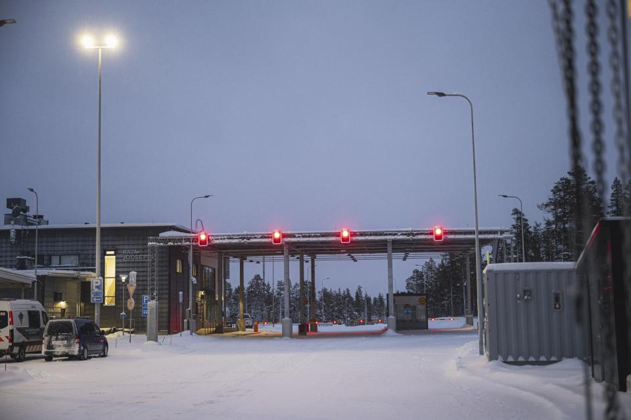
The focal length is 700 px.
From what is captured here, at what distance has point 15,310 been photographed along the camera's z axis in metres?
27.1

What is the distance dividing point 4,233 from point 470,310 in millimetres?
42634

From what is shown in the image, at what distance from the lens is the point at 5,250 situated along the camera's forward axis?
61.9 metres

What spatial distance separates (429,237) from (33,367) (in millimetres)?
31223

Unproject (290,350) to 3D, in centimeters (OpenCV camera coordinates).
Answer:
(-119, 680, 3359)

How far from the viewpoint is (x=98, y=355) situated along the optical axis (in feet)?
96.7

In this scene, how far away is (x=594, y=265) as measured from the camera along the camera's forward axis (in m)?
14.5

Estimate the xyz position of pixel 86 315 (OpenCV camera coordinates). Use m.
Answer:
(-19.65, 9.08, 59.62)

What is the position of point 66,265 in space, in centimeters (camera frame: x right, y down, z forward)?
(-2166, 486, 6050)

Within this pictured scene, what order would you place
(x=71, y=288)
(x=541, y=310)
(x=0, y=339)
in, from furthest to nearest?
1. (x=71, y=288)
2. (x=0, y=339)
3. (x=541, y=310)

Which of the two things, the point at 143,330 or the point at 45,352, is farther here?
the point at 143,330

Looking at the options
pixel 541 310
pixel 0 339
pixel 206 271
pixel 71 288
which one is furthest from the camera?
pixel 206 271

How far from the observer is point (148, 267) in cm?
5666

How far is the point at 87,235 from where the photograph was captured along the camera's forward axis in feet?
200

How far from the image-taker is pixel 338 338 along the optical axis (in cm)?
4694

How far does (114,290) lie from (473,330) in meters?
30.1

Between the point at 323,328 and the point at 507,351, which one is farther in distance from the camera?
the point at 323,328

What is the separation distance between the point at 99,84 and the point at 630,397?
27.8m

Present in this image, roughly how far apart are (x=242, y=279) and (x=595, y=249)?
172ft

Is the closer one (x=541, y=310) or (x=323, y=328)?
(x=541, y=310)

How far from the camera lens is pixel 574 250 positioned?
65.6m

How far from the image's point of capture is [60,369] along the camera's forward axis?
23.0 meters

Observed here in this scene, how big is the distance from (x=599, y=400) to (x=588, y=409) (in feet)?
33.7
